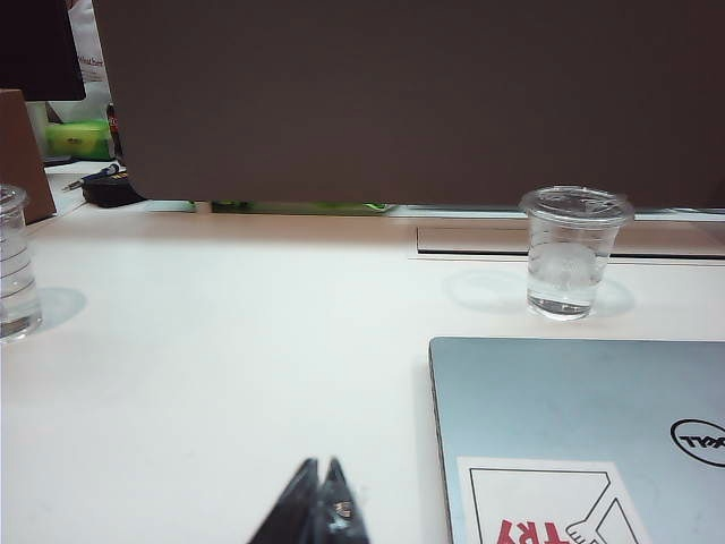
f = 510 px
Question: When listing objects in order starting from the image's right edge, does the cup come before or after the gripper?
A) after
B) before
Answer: B

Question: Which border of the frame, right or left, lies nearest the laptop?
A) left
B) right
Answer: B

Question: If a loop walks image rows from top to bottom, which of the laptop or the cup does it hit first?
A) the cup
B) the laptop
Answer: A

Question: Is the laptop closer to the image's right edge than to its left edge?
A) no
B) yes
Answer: B

